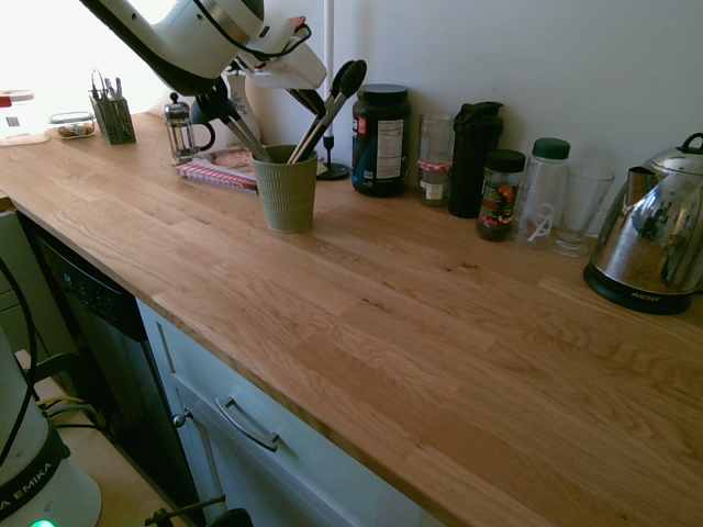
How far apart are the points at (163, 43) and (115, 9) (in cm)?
7.5
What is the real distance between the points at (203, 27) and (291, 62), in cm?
14.6
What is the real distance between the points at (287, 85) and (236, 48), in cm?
16.5
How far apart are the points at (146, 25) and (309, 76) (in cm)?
24.7
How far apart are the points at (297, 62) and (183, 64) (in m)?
0.176
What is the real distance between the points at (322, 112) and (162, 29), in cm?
32.5
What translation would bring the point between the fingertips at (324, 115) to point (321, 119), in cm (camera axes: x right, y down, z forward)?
-0.6, 0.8, -0.6
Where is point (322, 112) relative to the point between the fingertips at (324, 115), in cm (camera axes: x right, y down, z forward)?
-0.3, 0.0, -1.7
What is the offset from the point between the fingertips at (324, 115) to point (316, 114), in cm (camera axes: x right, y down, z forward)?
-1.4, 0.3, -1.5
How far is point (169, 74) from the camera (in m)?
0.568
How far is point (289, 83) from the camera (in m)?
0.741
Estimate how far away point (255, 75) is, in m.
0.792
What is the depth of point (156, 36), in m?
0.530
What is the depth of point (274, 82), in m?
0.776
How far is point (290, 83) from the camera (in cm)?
73.8
